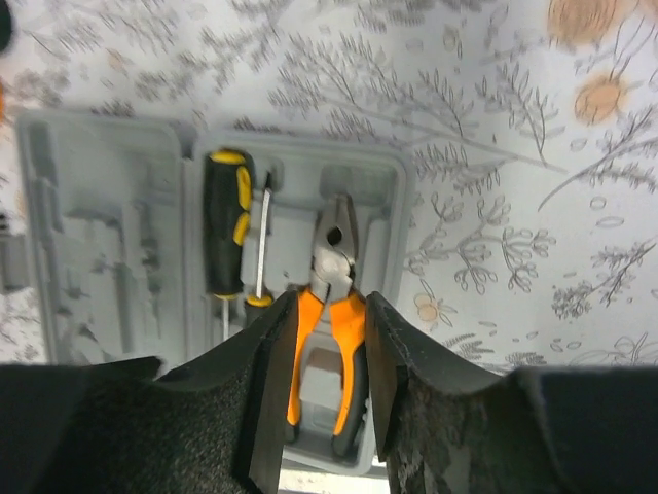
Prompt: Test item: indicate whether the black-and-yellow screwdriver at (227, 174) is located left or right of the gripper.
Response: left

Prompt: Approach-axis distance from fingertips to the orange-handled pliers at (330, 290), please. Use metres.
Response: roughly 0.045 m

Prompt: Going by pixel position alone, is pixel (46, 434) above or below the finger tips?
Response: below

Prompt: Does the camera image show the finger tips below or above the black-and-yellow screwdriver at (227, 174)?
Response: below

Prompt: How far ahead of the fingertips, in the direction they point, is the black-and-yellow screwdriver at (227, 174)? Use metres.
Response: roughly 0.089 m

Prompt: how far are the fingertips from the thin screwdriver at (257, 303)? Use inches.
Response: roughly 3.8 in

